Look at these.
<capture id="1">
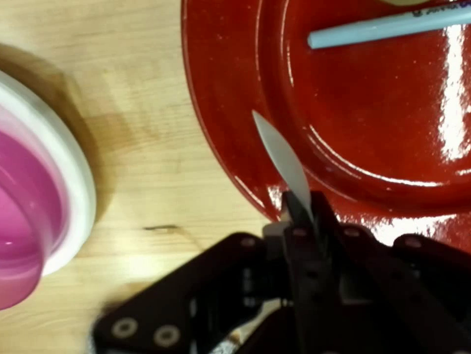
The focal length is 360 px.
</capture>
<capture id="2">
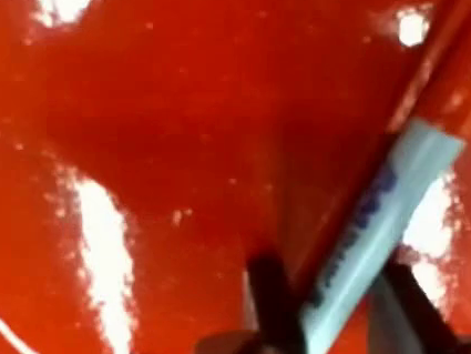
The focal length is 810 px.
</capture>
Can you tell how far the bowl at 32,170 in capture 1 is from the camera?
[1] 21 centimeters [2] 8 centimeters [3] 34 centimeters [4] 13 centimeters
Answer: 1
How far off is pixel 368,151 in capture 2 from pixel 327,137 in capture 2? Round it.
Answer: 1 centimeter
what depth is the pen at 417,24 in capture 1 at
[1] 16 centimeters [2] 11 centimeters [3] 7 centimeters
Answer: 1
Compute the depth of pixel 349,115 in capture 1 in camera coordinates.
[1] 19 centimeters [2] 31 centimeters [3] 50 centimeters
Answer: 1
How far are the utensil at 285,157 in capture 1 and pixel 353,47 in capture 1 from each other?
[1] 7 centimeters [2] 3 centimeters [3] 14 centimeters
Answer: 1
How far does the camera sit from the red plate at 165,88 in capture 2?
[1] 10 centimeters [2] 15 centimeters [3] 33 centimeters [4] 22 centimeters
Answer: 2
